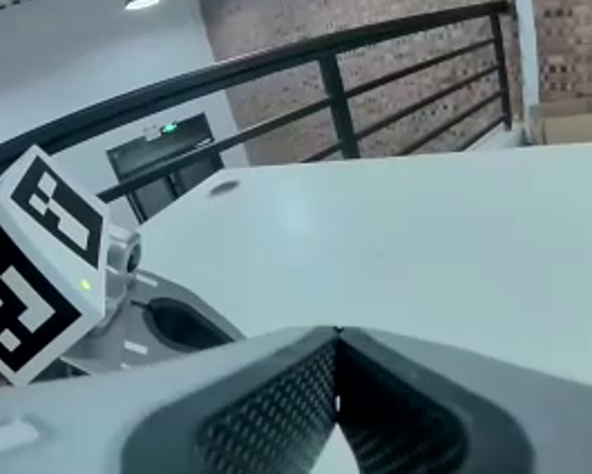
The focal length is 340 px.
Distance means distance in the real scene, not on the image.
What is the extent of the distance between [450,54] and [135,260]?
176.6cm

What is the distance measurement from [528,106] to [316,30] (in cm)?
239.6

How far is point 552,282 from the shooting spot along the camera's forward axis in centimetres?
22.1

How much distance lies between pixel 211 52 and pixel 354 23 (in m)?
3.57

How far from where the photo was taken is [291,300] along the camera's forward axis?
0.31 m

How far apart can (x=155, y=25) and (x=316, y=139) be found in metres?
3.40

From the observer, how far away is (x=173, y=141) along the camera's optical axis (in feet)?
19.05

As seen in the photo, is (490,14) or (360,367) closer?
(360,367)

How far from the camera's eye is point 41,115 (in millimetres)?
4307

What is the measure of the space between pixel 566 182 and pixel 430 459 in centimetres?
37.3

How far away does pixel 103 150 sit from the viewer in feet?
17.10

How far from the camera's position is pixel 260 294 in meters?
0.33

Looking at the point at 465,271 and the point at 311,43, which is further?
the point at 311,43

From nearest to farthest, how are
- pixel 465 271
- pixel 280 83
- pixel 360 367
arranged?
pixel 360 367 → pixel 465 271 → pixel 280 83

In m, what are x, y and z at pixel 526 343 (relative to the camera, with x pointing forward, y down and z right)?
(0.194, 0.076, 0.147)

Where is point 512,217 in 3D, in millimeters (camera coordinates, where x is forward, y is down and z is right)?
(300, -12, 216)

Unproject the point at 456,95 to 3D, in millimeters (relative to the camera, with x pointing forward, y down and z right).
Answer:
(2318, -1095, 1273)

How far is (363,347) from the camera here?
0.332 feet

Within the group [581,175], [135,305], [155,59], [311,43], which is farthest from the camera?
[155,59]

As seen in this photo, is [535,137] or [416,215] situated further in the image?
[535,137]

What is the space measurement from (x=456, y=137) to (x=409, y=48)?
34.00 inches

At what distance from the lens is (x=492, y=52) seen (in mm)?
1888

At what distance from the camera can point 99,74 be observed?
455.5 centimetres
